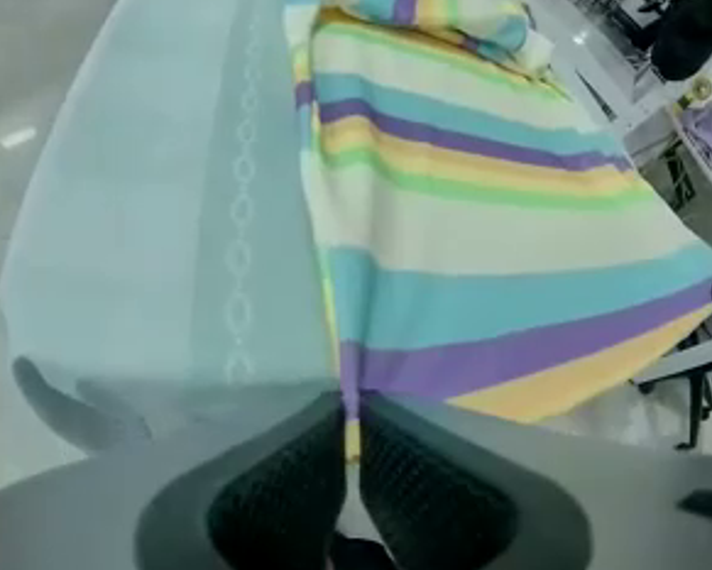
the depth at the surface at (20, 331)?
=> 11.6 cm.
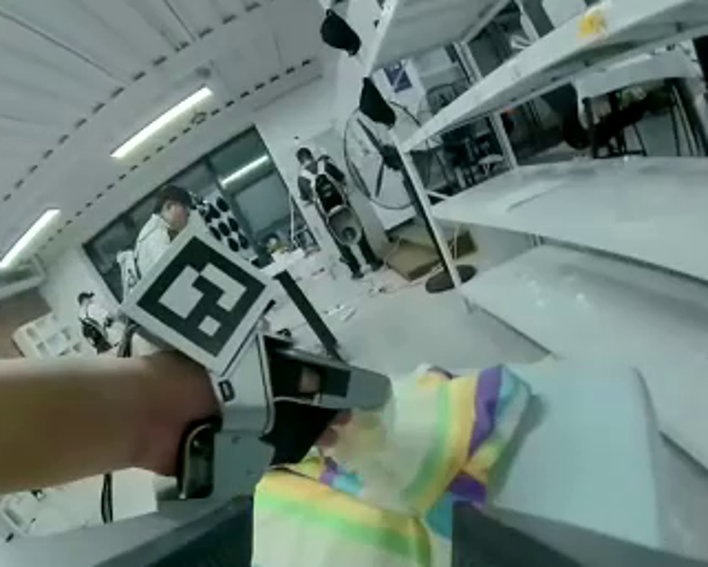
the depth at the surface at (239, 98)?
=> 431.8 cm.
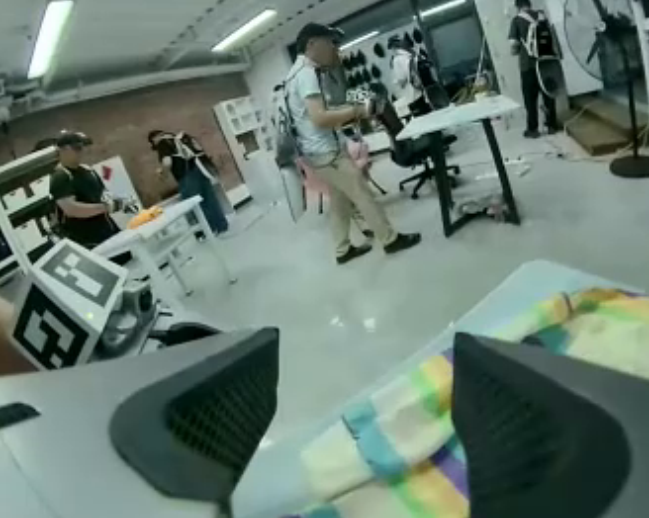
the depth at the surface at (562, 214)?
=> 149.2 cm.
